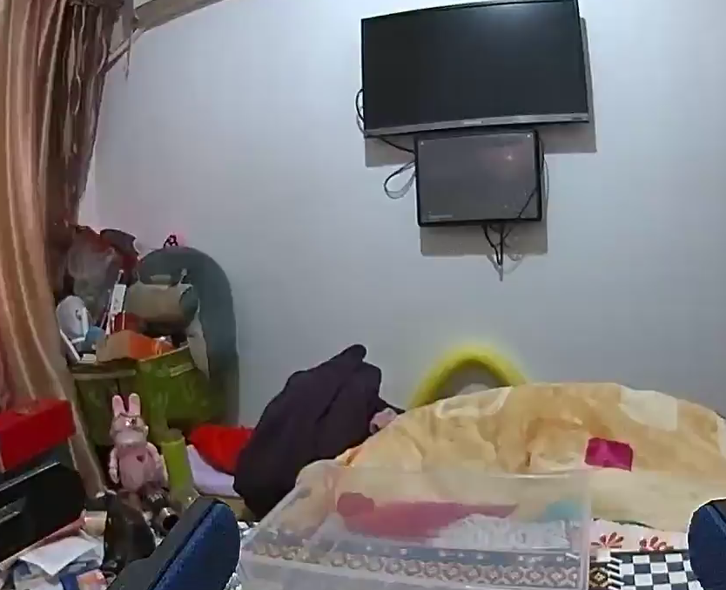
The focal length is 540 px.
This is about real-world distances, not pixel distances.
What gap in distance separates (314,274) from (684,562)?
1.675 meters

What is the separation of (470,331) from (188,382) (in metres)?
1.014

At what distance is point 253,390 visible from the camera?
6.858 ft

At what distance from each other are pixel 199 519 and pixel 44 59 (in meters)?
2.473

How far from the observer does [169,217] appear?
214.0 cm

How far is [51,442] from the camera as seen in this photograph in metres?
1.142

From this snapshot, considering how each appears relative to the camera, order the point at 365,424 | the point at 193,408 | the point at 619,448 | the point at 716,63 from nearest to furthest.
the point at 619,448
the point at 365,424
the point at 716,63
the point at 193,408

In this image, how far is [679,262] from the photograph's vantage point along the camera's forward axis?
4.937 feet

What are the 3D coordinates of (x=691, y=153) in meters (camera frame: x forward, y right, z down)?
(1.448, 1.018, -0.484)

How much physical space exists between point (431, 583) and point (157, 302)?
72.66 inches

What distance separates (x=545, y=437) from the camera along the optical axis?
89.2 cm

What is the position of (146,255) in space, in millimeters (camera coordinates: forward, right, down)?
(2113, -903, -178)

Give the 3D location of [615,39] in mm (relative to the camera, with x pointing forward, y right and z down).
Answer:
(1489, 779, -868)

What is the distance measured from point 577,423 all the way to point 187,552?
92.8 cm

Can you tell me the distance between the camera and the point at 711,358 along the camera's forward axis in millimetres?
1493

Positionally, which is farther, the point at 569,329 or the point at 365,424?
the point at 569,329

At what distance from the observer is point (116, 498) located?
0.901m

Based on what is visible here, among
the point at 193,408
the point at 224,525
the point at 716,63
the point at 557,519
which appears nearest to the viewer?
the point at 224,525

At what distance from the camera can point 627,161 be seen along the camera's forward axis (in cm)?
152.8

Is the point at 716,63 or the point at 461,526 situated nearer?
the point at 461,526

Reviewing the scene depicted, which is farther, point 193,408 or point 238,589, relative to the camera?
point 193,408

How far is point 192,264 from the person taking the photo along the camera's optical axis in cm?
200.7

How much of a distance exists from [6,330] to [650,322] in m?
2.239
